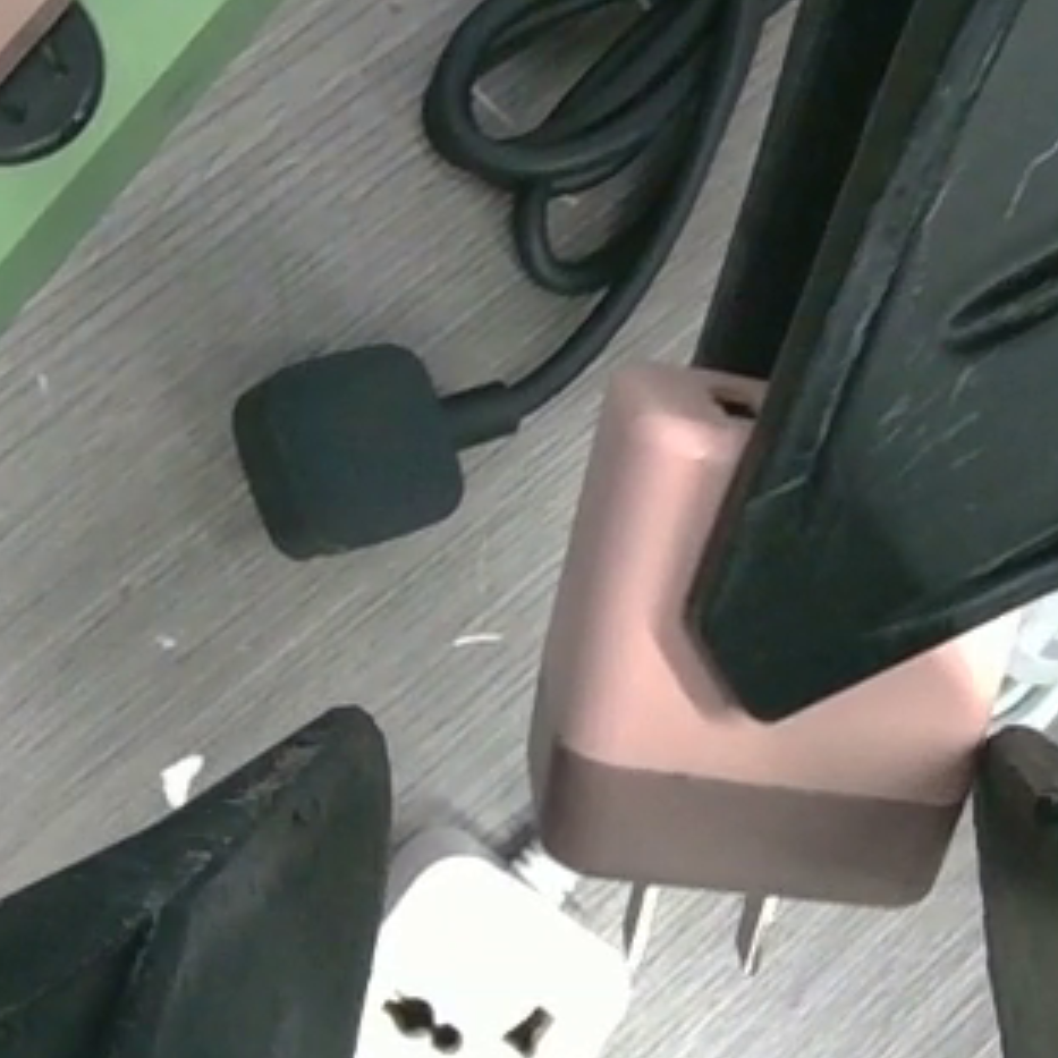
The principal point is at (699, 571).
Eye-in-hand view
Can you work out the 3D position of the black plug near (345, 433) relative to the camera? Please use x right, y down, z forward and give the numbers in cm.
(-6.3, -2.5, 26.3)
